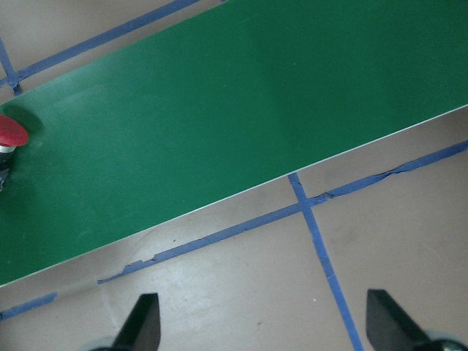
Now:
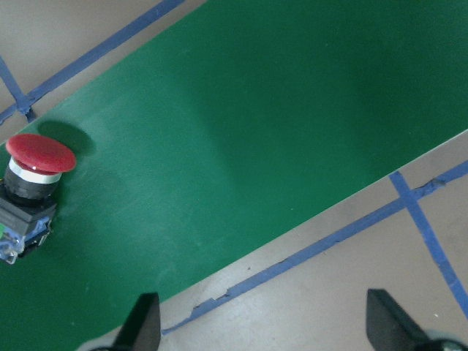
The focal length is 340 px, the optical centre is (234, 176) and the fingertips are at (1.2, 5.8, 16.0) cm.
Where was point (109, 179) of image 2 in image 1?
[52, 157]
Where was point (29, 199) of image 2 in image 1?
out of view
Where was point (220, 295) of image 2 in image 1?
[148, 259]
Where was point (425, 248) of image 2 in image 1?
[312, 245]
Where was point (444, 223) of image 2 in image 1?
[329, 228]
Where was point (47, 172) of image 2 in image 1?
[4, 144]
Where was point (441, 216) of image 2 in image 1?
[327, 222]
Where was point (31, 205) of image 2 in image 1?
out of view
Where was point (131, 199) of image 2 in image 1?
[66, 175]
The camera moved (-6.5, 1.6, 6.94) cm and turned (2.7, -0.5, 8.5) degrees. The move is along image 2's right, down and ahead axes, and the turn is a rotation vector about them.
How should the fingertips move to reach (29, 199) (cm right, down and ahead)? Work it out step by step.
In image 1: out of view, so can't triangulate
Estimated depth ≈ 22.4 cm
Right of the camera = (x - centre x) × depth / focal length = (29 - 234) × 22.4 / 340 = -13.5 cm
Down from the camera = (y - centre y) × depth / focal length = (199 - 176) × 22.4 / 340 = 1.5 cm
From the fingertips = (right, down, depth) - fingertips = (-13.5, 1.5, 22.4) - (1.2, 5.8, 16.0) = (-14.7, -4.3, 6.4) cm
Between the fingers? no
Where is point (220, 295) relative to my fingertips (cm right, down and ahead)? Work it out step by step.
In image 1: (148, 259)
Lens distortion: small
With the camera's turn undone = (148, 259) rotated by (-2.7, 0.5, -8.5) degrees = (165, 288)
Disparity in x = 165 - 220 = -55 px
Pixels from centre = 165 - 234 = -69 px
Depth = (focal length × move right - pixels from centre × move ahead) / disparity = (340 × (-6.5) - (-69) × 6.94) / (-55) = (-2210 - (-478.86)) / (-55) = -1731.14 / (-55) = 31.5 cm
Right of the camera = (x - centre x) × depth / focal length = (220 - 234) × 31.5 / 340 = -1.3 cm
Down from the camera = (y - centre y) × depth / focal length = (295 - 176) × 31.5 / 340 = 11.0 cm
From the fingertips = (right, down, depth) - fingertips = (-1.3, 11.0, 31.5) - (1.2, 5.8, 16.0) = (-2.5, 5.2, 15.5) cm
Between the fingers? no
